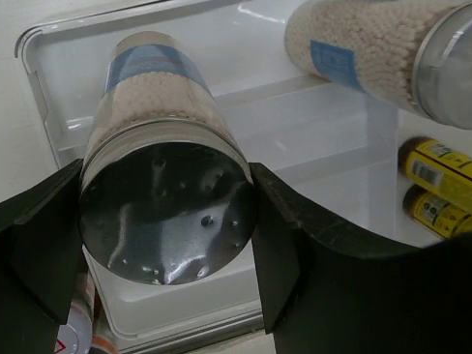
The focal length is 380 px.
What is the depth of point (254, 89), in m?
0.31
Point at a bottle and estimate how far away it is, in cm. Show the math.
Position in the image: (453, 176)
Edges: (443, 197), (465, 155)
Size in pixels = √((465 − 443)² + (197 − 155)²) = 47 px
Actual size ≈ 3.9 cm
Distance = focal length × actual size ÷ size in pixels = 380 × 3.9 ÷ 47 = 31.5 cm
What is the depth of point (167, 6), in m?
0.24
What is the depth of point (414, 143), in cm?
35.6
